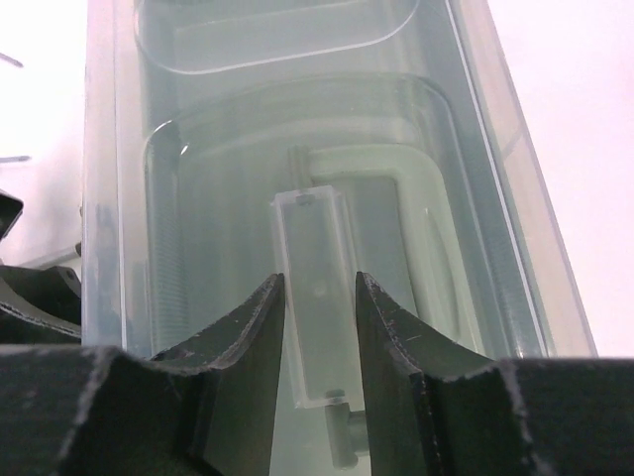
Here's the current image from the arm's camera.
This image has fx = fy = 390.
**Question:** Let me know the depth of the spot at x=396, y=436.
**Answer:** 7.3 centimetres

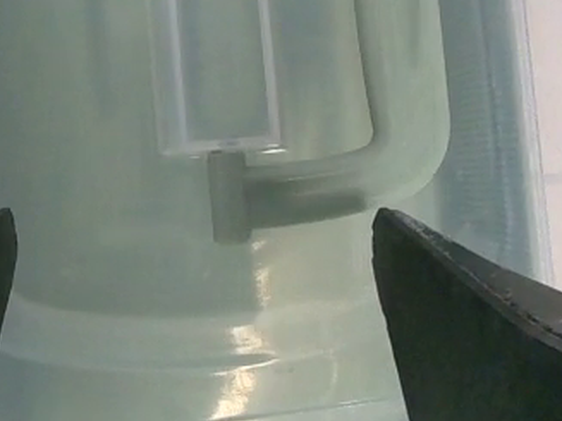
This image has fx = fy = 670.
**Question:** Let me know the depth of the spot at x=122, y=213.
**Answer:** 16.4 centimetres

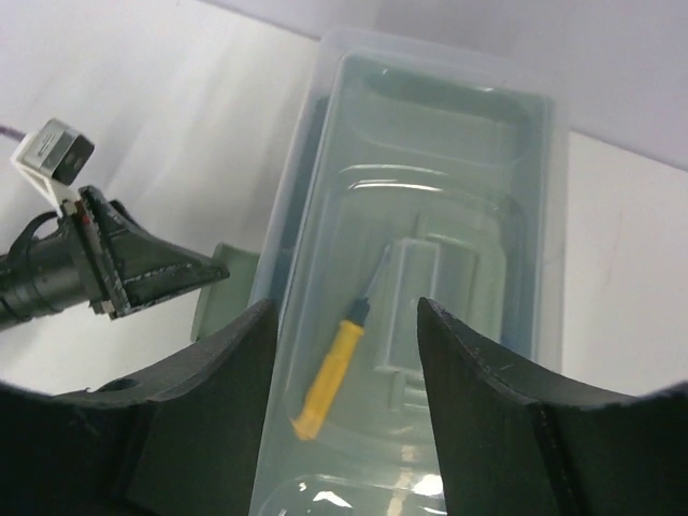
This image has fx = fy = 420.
**Question:** Let me know the depth of the spot at x=558, y=70.
**Answer:** 46.2 centimetres

